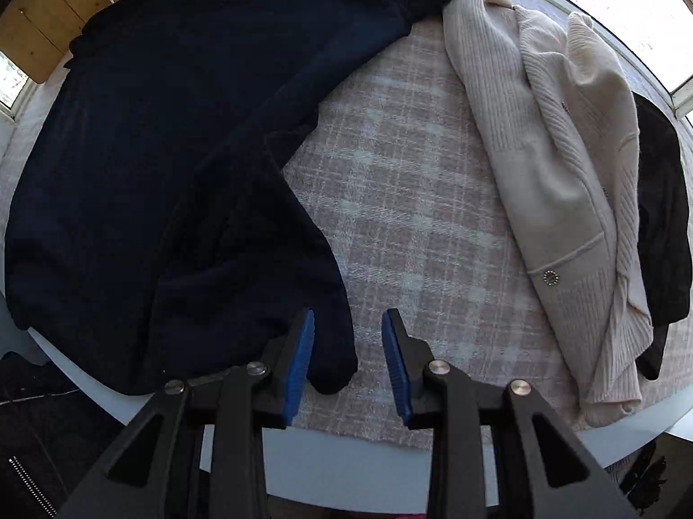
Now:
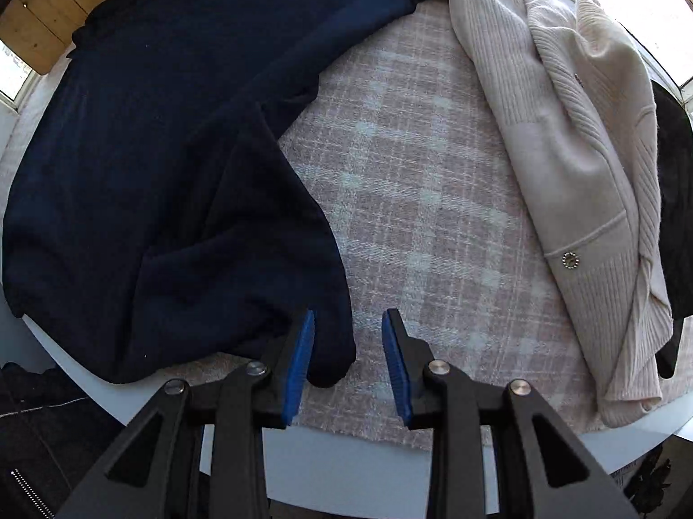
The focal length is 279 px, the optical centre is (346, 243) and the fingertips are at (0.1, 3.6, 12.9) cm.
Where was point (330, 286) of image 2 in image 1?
[332, 304]
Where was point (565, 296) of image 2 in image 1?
[546, 309]
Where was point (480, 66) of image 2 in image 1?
[471, 92]
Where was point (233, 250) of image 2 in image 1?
[246, 275]
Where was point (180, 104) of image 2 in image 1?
[187, 131]
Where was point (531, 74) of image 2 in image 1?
[519, 101]
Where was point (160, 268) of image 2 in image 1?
[175, 290]
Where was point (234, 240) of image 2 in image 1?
[244, 264]
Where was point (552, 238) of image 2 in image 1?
[535, 257]
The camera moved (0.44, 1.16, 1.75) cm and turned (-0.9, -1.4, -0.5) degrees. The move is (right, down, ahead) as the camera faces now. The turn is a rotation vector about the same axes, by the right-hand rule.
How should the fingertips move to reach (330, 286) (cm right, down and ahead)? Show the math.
Same point in image 1: (332, 304)
Lens distortion: too large to triangulate
Depth ≈ 14.1 cm
Right of the camera = (x - centre x) · depth / focal length = (330 - 346) · 14.1 / 279 = -0.8 cm
Down from the camera = (y - centre y) · depth / focal length = (286 - 243) · 14.1 / 279 = 2.2 cm
Offset = (right, down, depth) - fingertips = (-0.8, 2.2, 14.1) - (0.1, 3.6, 12.9) = (-0.9, -1.4, 1.2) cm
Between the fingers? no
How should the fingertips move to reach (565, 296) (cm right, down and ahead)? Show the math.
Same point in image 1: (546, 309)
Lens distortion: too large to triangulate
Depth ≈ 13.7 cm
Right of the camera ≈ 14.2 cm
Down from the camera ≈ 3.5 cm
Offset = (right, down, depth) - fingertips = (14.2, 3.5, 13.7) - (0.1, 3.6, 12.9) = (14.1, -0.1, 0.8) cm
Between the fingers? no
